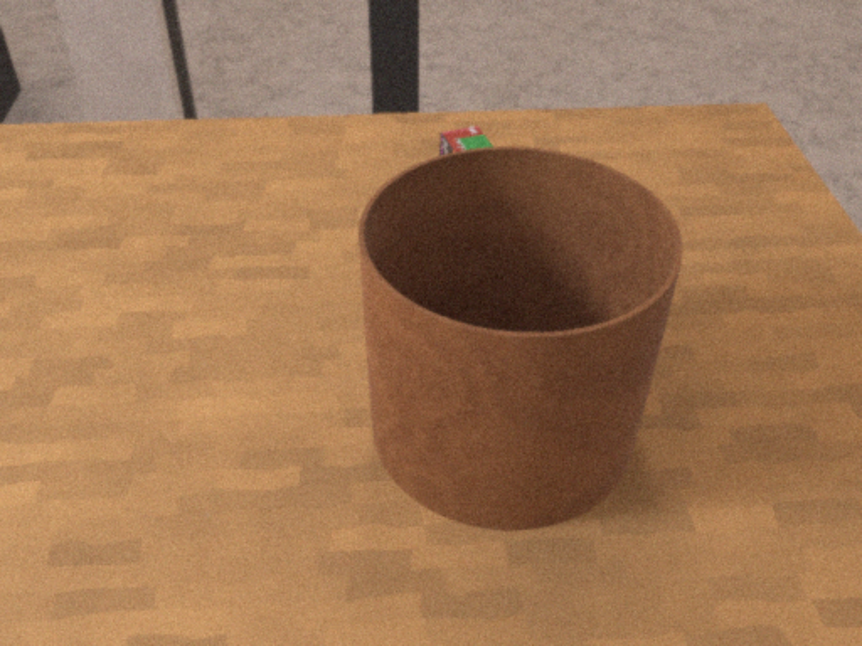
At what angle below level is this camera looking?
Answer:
approx. 41°
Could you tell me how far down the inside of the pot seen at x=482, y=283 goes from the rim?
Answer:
approx. 110 mm
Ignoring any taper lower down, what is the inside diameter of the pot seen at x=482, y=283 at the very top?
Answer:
approx. 124 mm
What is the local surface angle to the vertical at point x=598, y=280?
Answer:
approx. 1°
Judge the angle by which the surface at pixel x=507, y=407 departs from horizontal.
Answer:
approx. 89°
